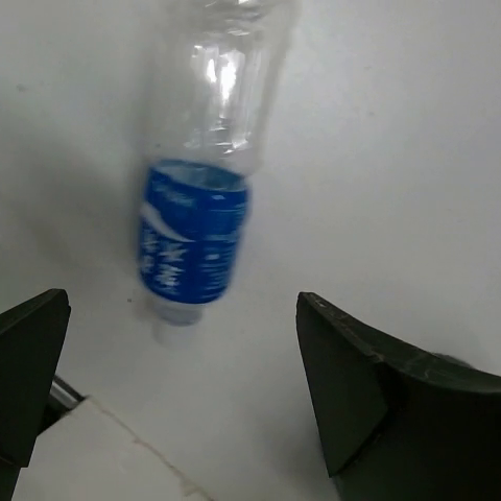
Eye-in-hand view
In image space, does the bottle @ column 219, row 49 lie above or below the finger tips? above
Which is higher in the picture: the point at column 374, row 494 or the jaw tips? the jaw tips
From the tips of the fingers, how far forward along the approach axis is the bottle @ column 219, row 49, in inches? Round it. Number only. 6
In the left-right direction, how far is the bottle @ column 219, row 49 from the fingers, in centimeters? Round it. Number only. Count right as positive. +2
